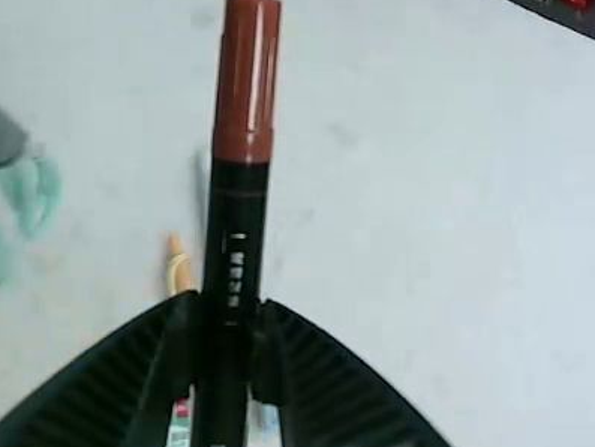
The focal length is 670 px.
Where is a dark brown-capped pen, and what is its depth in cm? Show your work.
Position in the image: (243, 137)
Edge pixels: (220, 76), (275, 79)
Apparent span = sqrt((275 - 220)**2 + (79 - 76)**2) = 55 px
Physical span ~ 1.1 cm
Depth = focal length * physical span / apparent span = 670 * 1.1 / 55 = 13.4 cm
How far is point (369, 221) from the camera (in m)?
0.383
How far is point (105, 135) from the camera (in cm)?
37.0
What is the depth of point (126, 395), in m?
0.101
